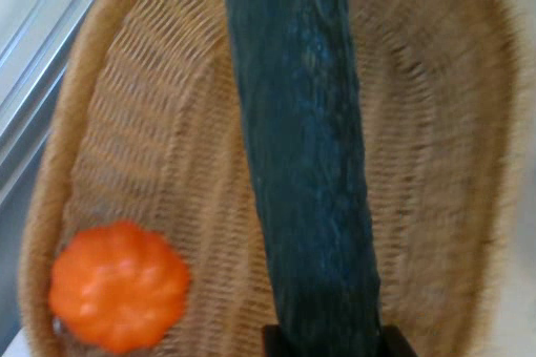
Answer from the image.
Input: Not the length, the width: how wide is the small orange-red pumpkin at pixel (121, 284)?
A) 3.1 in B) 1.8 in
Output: A
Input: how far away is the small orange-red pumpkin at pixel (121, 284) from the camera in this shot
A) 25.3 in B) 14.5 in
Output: B
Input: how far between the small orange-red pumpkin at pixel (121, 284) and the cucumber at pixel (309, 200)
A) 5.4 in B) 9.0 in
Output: B
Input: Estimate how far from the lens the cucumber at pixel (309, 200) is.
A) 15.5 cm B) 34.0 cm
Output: A
